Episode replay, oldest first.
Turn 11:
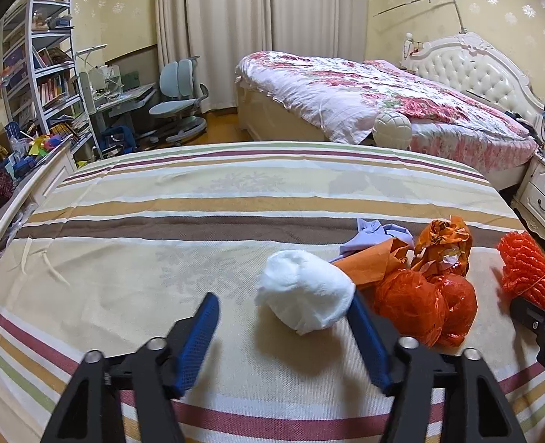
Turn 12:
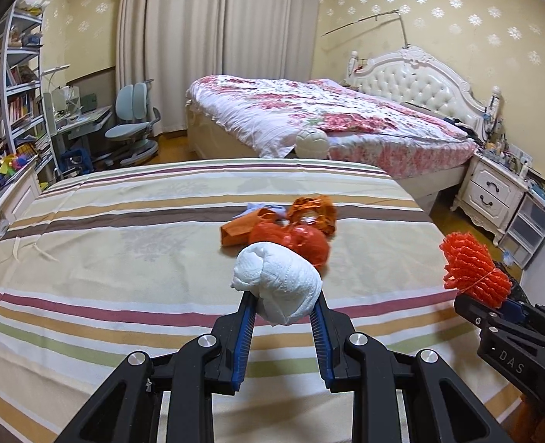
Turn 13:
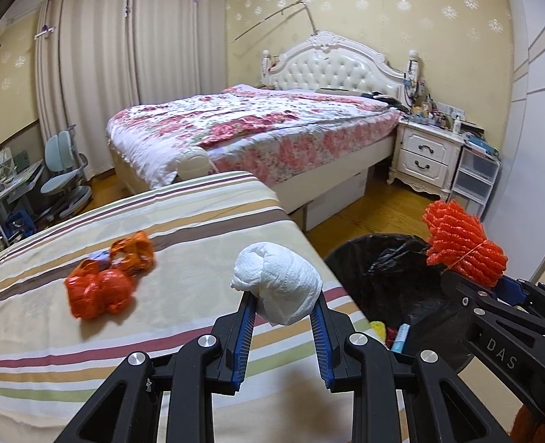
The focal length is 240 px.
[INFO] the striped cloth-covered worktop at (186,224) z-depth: 30.7 cm
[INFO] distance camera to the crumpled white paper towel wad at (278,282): 10.3 cm
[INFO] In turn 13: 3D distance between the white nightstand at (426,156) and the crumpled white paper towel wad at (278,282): 183.1 cm
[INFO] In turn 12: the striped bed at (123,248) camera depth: 22.6 cm
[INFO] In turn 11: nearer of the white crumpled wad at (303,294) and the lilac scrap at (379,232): the white crumpled wad
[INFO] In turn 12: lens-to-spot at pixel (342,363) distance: 6.6 cm
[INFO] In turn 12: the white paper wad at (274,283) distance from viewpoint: 10.2 cm
